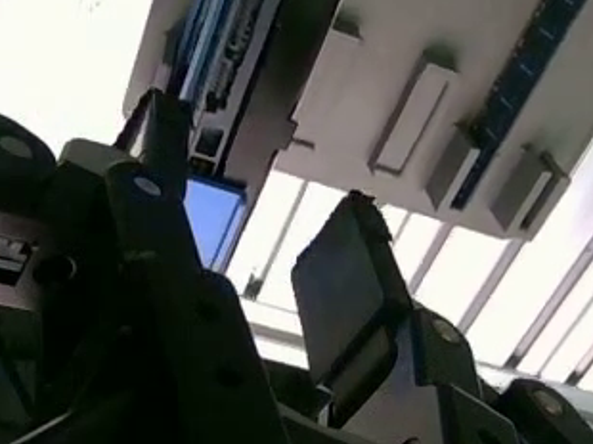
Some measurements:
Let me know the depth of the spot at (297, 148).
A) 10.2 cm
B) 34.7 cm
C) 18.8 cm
B)
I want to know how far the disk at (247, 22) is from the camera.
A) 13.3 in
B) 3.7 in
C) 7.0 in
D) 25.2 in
C)
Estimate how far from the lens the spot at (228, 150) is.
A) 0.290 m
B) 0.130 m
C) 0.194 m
C)
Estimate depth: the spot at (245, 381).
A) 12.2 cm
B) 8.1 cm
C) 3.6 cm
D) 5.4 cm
B)
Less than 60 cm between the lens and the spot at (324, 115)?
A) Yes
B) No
A)
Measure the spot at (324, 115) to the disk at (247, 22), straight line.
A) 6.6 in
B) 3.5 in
A)
